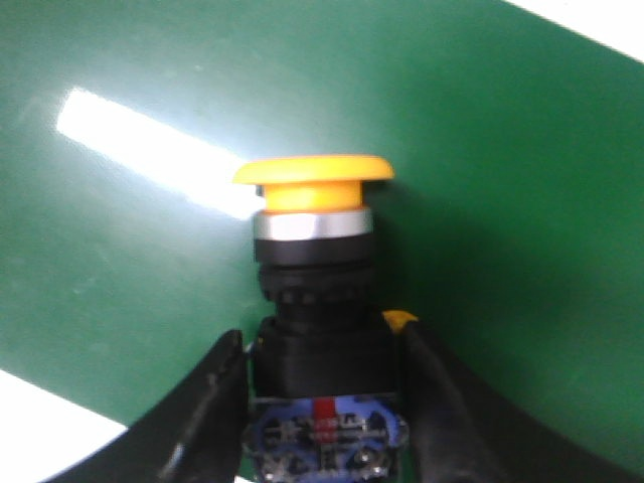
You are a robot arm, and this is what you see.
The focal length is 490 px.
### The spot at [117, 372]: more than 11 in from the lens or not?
no

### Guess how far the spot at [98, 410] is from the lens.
approx. 13.9 cm

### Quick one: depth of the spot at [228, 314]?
approx. 13.8 cm

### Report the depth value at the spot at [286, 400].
approx. 10.3 cm

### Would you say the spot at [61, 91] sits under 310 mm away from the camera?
yes

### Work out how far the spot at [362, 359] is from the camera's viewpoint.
approx. 10.4 cm

